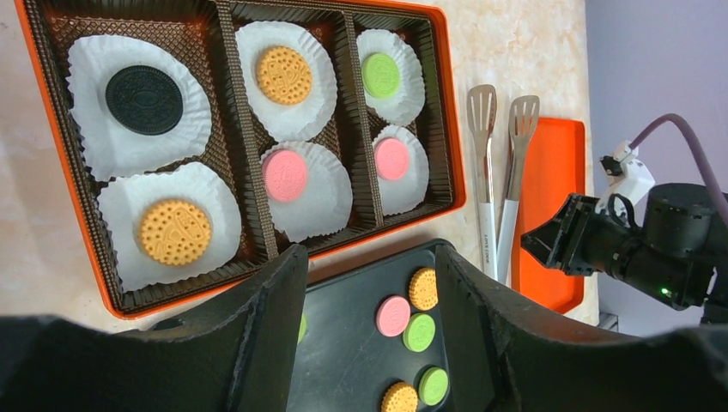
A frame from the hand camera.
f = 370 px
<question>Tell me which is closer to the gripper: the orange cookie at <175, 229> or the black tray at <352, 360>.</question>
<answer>orange cookie</answer>
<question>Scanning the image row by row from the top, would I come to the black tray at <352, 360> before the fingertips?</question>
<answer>no</answer>
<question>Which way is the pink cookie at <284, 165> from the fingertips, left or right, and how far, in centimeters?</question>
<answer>7.2 to the left</answer>
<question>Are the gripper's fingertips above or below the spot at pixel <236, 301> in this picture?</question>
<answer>above</answer>
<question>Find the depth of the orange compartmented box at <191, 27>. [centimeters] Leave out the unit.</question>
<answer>27.4</answer>
